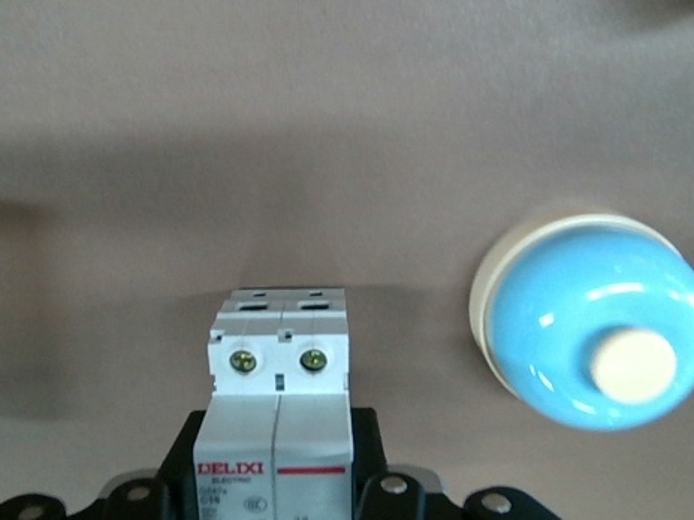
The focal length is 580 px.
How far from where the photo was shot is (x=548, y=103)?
16.9 cm

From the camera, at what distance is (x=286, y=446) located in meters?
0.130

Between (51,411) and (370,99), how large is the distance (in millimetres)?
153

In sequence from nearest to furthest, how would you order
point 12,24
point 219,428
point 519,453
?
point 219,428 < point 12,24 < point 519,453

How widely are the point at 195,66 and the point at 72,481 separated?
15.4 centimetres

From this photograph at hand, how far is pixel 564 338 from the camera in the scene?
5.95 inches

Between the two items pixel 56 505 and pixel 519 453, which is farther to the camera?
pixel 519 453

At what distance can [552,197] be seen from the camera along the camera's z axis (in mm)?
177

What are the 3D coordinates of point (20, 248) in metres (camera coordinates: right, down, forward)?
(-0.107, -0.004, 0.183)

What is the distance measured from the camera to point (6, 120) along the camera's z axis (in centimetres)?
17.1

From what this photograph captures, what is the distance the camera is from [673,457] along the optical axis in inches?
7.97

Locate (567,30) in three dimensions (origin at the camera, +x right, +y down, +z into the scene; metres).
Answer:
(0.062, -0.065, 0.163)

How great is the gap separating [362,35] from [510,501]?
4.90 inches

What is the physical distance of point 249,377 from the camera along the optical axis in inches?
5.80

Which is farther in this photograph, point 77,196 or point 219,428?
point 77,196

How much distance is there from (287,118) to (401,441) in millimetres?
114

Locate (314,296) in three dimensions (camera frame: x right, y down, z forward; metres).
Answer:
(-0.010, 0.011, 0.177)

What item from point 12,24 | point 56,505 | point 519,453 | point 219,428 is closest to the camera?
point 56,505

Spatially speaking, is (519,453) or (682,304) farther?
(519,453)

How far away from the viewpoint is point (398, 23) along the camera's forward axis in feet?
0.534

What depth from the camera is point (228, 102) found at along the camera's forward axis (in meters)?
0.169

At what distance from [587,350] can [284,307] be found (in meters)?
0.080

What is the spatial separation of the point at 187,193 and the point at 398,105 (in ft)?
0.229
